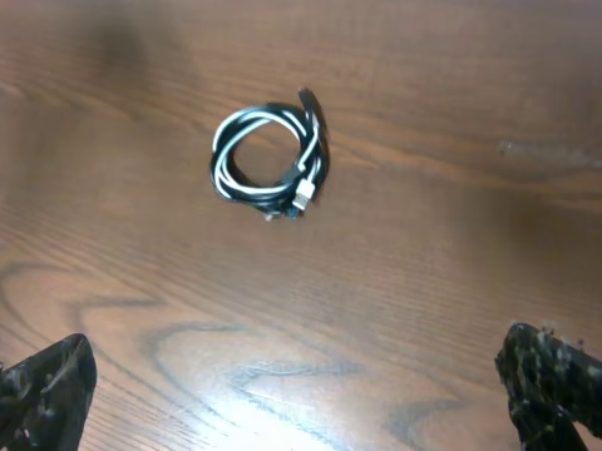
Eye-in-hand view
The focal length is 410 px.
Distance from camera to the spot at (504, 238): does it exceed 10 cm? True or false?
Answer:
True.
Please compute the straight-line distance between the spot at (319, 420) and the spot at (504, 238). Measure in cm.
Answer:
Looks like 22.0 cm.
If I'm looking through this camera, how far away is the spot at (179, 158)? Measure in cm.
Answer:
About 43.3 cm.
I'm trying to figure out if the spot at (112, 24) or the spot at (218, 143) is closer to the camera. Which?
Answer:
It looks like the spot at (218, 143) is nearer.
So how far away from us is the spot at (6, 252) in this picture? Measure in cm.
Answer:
Roughly 44.6 cm.
